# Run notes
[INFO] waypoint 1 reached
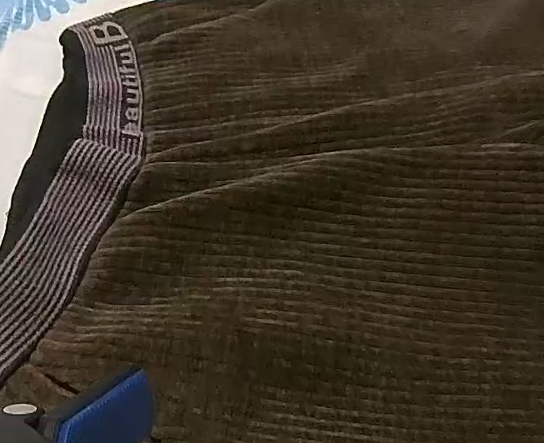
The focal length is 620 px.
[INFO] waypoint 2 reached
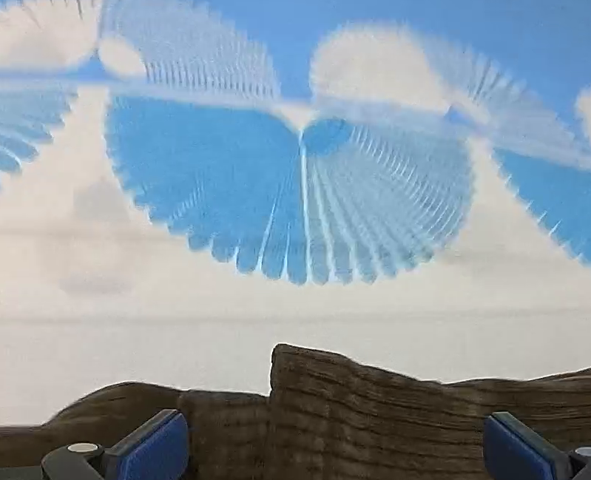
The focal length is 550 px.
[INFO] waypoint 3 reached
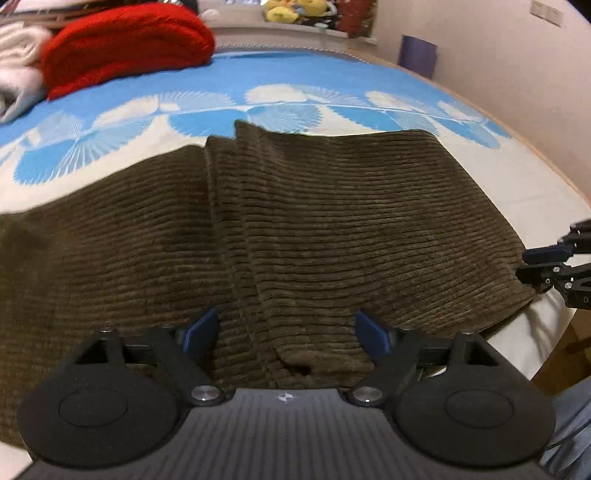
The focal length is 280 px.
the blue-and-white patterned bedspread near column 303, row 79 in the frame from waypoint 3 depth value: 633 millimetres.
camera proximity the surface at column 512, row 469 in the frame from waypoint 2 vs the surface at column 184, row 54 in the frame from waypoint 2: The surface at column 512, row 469 in the frame from waypoint 2.
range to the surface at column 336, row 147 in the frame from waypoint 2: 378 millimetres.
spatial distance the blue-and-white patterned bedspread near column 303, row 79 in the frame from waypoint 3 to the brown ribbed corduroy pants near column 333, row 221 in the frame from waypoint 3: 604 millimetres.
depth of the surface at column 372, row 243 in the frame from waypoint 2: 332 millimetres.
